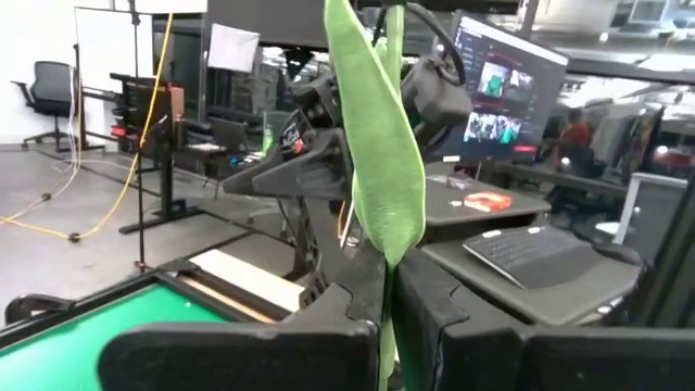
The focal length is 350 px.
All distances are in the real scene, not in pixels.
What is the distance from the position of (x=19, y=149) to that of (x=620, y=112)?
19.635 feet

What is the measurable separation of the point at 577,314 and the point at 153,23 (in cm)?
445.0

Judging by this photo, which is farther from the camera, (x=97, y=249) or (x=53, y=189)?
(x=53, y=189)

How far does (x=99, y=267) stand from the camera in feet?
7.051

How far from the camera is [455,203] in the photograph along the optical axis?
981mm

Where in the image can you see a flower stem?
(388, 327)

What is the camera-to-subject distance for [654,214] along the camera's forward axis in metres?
1.492

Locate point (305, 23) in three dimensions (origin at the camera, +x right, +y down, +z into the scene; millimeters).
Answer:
(-392, -1523, 3033)

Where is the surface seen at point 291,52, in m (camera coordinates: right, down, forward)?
(-0.564, -1.390, 3.328)

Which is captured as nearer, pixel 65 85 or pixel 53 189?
pixel 53 189

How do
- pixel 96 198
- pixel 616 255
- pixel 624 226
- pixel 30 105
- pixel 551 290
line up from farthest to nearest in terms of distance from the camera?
pixel 30 105
pixel 96 198
pixel 624 226
pixel 616 255
pixel 551 290

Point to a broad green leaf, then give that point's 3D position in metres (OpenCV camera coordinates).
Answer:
(375, 142), at (0.007, -0.016, 0.100)

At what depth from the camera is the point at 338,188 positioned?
286 mm

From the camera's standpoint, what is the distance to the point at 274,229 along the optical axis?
121.40 inches

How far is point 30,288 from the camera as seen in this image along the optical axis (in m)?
1.875

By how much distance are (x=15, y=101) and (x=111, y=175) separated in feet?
5.329

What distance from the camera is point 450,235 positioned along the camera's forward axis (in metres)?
0.886

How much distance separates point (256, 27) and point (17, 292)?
2.652 meters

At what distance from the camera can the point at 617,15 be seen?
240.1 centimetres
